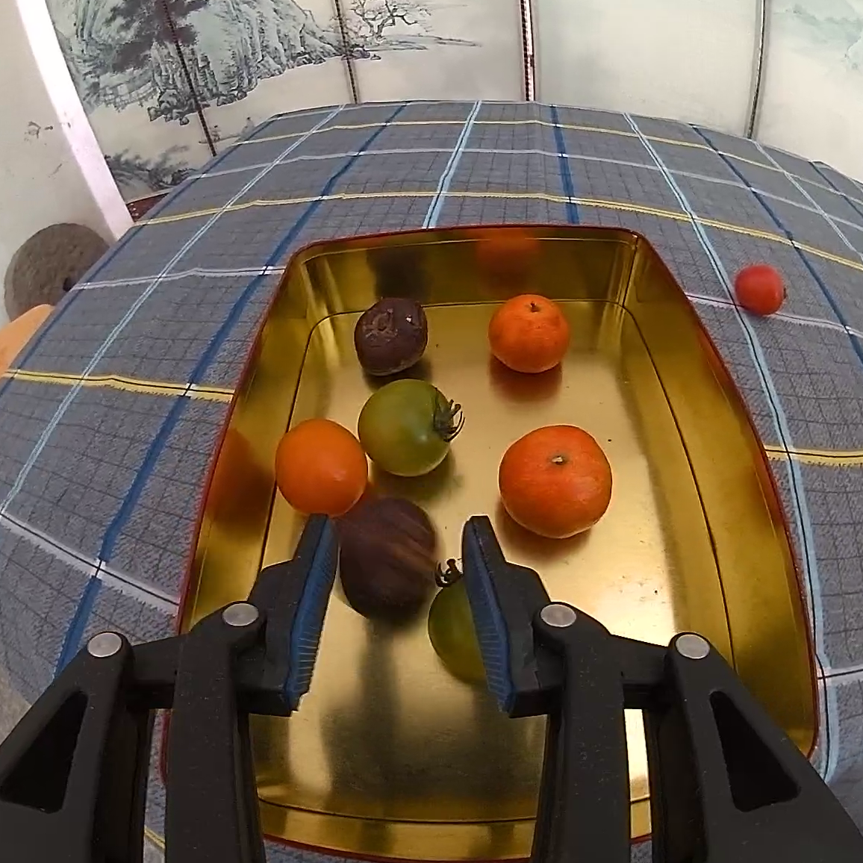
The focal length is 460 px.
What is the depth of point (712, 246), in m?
0.26
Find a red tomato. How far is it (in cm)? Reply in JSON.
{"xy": [760, 291], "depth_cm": 20.4}
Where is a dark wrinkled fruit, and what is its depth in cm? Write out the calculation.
Location: (391, 331)
Opposite edges: (354, 344), (426, 326)
Apparent size = √((426 - 354)² + (344 - 326)²) = 74 px
True size ≈ 3.4 cm
Depth = focal length × true size / apparent size = 460 × 3.4 / 74 = 21.1 cm
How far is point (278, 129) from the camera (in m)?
0.56
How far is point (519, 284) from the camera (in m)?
0.23
